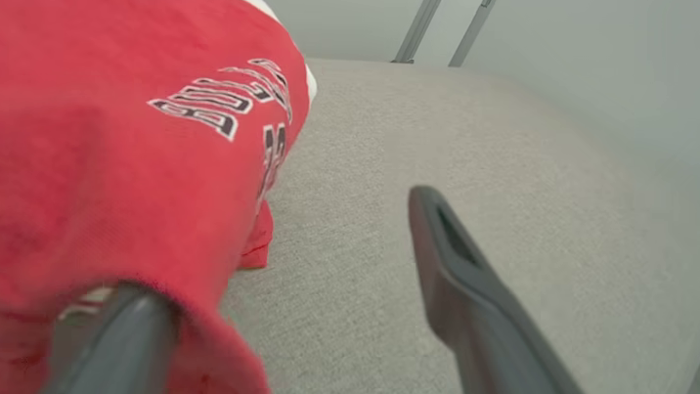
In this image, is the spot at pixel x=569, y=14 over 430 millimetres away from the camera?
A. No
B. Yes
B
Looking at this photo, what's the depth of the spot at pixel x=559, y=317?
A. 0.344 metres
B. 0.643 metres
A
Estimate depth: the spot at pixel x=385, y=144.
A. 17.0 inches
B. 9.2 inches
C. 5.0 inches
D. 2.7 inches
A
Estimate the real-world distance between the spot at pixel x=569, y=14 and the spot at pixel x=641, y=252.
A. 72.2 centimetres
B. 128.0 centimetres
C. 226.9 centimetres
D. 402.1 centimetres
A
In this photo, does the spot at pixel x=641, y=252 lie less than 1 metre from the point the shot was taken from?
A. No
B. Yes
B
